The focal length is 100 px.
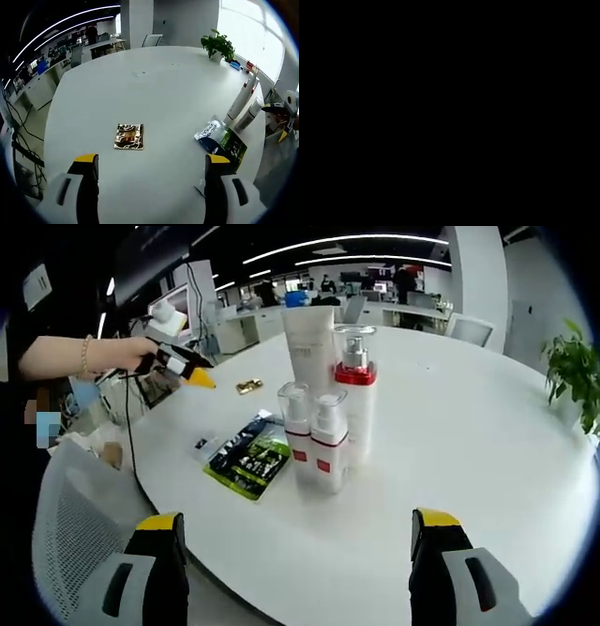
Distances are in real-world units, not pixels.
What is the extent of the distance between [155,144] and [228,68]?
99.4 centimetres

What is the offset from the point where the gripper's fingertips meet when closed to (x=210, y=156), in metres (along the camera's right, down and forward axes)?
(0.066, -0.001, -0.038)

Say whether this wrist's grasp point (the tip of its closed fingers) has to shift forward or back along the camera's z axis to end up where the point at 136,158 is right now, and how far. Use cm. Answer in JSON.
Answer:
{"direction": "forward", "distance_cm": 5.9}

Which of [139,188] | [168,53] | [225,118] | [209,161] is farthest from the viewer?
[168,53]

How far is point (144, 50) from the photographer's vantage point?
75.8 centimetres

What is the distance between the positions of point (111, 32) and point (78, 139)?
5523 mm

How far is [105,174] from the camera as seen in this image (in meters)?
0.153

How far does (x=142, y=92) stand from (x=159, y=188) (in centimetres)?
28.0

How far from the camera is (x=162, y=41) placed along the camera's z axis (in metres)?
2.754

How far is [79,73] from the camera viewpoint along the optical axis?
482 millimetres

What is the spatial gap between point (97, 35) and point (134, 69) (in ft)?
11.020

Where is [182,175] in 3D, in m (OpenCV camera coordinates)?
(0.062, 0.126, 0.158)

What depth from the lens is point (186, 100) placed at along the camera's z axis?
12.01 inches

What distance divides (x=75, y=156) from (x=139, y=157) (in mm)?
161

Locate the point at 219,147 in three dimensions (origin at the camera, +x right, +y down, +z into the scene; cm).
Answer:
(16.7, 8.7, 18.8)

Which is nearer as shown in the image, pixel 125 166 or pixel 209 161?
pixel 209 161

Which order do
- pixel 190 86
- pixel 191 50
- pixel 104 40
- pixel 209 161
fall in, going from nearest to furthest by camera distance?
1. pixel 209 161
2. pixel 190 86
3. pixel 191 50
4. pixel 104 40

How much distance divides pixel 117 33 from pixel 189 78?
5.363m

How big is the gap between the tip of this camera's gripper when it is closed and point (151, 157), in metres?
0.075

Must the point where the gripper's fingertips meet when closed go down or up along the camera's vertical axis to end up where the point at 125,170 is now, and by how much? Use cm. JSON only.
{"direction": "down", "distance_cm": 6.4}

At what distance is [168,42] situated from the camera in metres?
2.612

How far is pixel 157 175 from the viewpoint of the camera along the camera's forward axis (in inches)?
6.33

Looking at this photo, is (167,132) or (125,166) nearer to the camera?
(125,166)

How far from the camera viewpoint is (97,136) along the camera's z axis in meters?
0.212

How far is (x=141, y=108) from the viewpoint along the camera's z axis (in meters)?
0.277

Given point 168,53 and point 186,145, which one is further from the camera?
point 168,53

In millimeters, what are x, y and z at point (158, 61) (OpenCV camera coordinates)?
(42, -300, 538)
